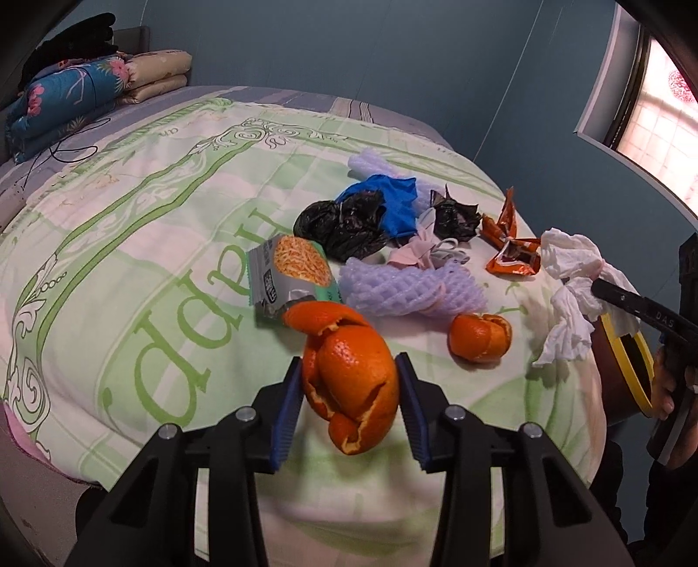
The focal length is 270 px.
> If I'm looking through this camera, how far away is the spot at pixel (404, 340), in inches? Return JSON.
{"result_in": 7.7}
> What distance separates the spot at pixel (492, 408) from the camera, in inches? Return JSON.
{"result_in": 6.7}
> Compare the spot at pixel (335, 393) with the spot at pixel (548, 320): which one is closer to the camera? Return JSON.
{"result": "spot at pixel (335, 393)"}
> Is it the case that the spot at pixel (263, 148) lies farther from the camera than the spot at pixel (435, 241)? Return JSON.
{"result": true}
